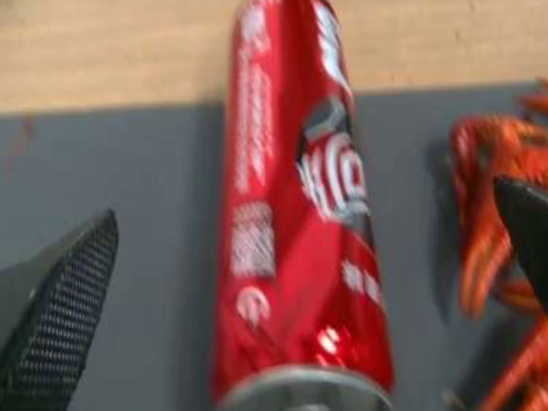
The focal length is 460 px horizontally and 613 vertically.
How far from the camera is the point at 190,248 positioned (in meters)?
0.21

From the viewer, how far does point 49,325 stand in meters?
0.08

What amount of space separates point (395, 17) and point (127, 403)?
23.5 cm

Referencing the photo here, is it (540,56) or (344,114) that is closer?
(344,114)

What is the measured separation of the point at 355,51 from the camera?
0.28 m

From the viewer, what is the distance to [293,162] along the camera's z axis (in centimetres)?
16.1

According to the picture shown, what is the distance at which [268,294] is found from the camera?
0.14 m

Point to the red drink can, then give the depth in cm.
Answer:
(297, 221), 14.9 cm

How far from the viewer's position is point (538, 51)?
275 mm

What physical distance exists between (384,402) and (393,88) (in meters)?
0.16

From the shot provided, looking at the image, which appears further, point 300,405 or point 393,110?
point 393,110

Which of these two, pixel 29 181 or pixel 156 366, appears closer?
pixel 156 366

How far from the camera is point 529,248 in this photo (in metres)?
0.11

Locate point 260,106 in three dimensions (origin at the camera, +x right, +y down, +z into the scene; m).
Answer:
(-0.005, -0.029, 0.176)

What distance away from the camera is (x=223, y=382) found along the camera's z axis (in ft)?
0.44

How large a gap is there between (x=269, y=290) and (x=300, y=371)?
20mm

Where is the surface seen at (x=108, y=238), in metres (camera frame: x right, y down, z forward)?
(-0.041, 0.006, 0.112)

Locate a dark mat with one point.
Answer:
(98, 203)

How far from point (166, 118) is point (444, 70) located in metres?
0.16
